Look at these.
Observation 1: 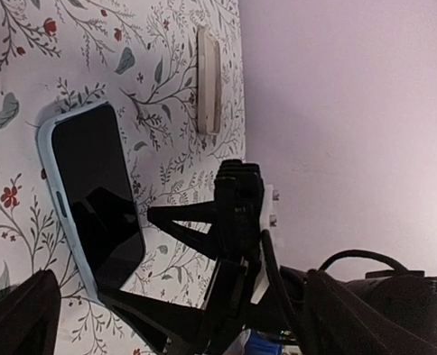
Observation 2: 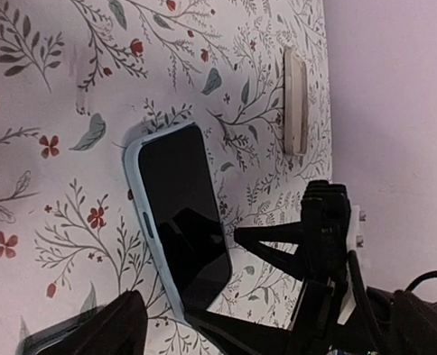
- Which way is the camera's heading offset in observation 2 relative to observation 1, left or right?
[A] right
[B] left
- B
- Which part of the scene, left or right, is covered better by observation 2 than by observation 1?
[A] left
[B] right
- A
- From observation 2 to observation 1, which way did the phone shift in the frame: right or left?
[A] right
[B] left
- B
